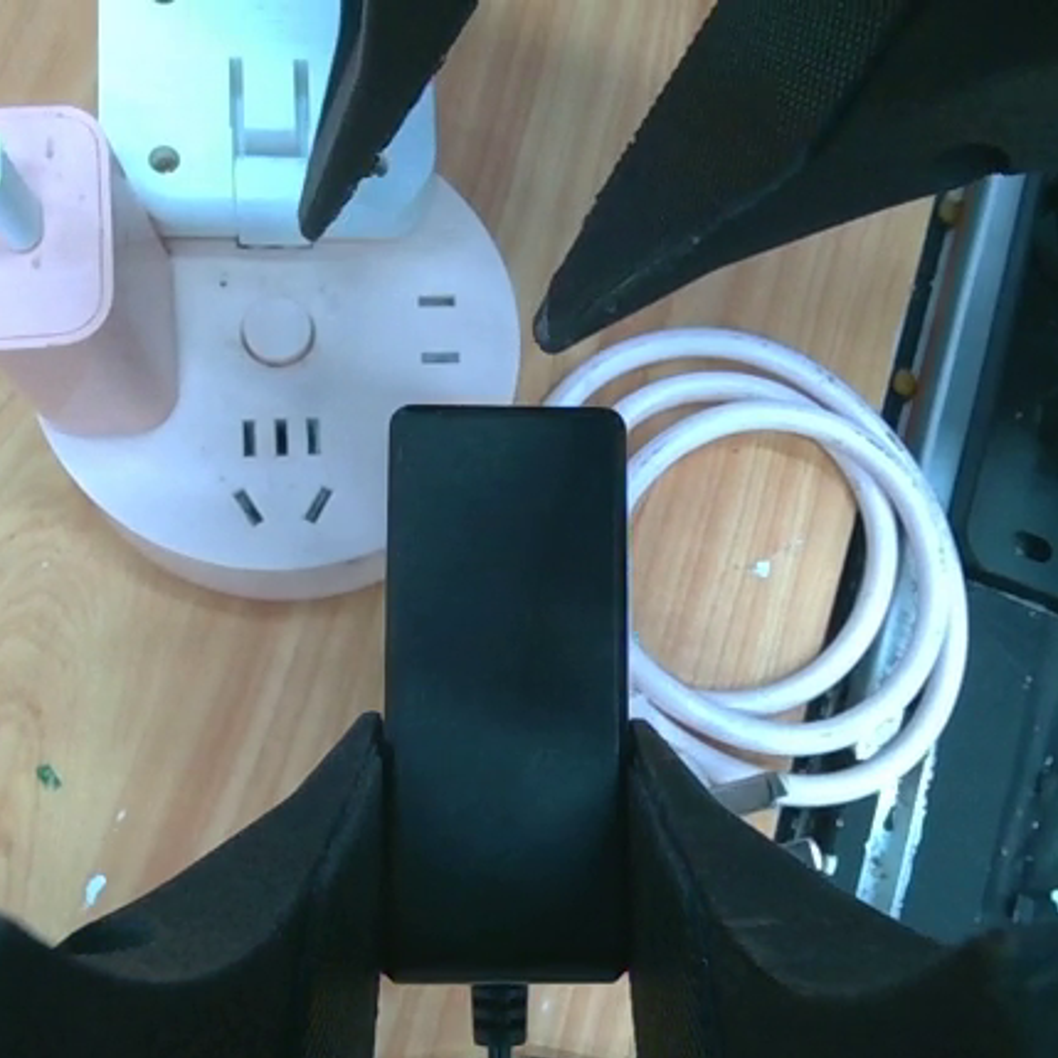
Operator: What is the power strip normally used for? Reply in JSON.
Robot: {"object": "power strip", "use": "supplying mains power to several plugged-in devices"}
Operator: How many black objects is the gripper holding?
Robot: The gripper is holding one black object.
Operator: Please report the distance between the lens and the black plug seen at column 506, row 617. In centimeters, please. Roughly is fine. Don't use digits.
Robot: Thirteen centimetres
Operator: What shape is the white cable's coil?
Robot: The cable is coiled into a rough circle.
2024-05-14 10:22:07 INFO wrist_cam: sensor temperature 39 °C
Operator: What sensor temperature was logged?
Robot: 39 °C
Operator: How wide should I open the fingers to get around the black plug seen at column 506, row 617 in centimeters? Roughly is fine. Don't use digits.
Robot: Three centimetres
